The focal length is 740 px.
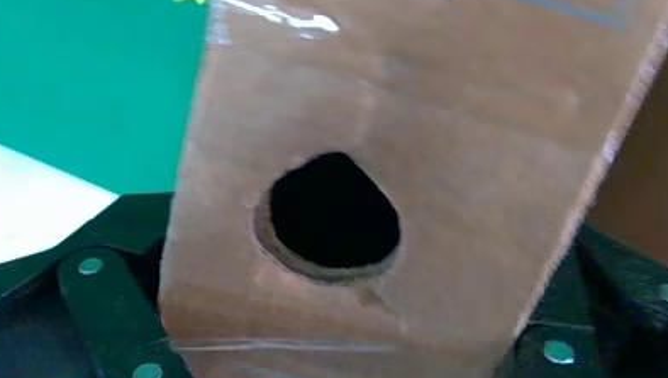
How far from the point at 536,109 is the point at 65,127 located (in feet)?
1.152

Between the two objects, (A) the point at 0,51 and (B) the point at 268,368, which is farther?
(A) the point at 0,51

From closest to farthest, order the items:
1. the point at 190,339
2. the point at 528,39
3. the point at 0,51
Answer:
1. the point at 528,39
2. the point at 190,339
3. the point at 0,51

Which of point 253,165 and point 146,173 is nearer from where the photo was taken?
point 253,165

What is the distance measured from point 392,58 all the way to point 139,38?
29.8 centimetres

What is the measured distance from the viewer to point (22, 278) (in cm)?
10.9

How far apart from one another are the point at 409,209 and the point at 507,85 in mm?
20

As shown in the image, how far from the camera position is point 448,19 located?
8.2cm

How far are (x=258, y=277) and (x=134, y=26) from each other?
28.2 cm

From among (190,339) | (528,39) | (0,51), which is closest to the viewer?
(528,39)

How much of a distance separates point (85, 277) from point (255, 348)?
0.027 meters

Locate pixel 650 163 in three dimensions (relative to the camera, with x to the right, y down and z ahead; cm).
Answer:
(7.9, -0.7, 18.7)

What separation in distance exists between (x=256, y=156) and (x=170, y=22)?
278mm

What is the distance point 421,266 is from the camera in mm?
99

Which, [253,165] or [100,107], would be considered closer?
[253,165]

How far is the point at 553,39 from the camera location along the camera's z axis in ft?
0.265

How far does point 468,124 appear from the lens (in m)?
0.088

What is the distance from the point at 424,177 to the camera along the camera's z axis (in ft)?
0.302

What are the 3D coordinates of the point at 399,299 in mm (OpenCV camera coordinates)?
(9, 15, 102)

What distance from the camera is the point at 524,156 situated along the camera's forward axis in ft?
0.290

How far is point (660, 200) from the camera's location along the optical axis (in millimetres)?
176

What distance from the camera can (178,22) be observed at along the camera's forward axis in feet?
1.154

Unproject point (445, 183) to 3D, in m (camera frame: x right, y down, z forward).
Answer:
(0.014, -0.001, 0.092)
